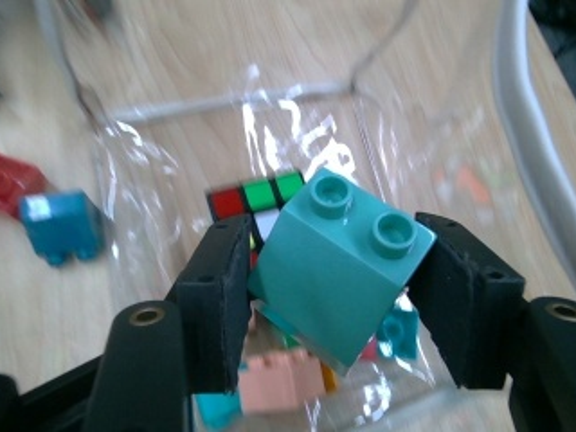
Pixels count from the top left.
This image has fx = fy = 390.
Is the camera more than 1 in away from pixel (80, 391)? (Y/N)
Y

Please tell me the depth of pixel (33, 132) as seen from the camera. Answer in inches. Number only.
10.2

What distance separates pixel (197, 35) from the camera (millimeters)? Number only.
307

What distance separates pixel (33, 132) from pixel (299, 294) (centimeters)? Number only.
25.5

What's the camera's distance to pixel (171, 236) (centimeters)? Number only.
25.5

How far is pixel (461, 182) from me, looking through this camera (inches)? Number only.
12.4

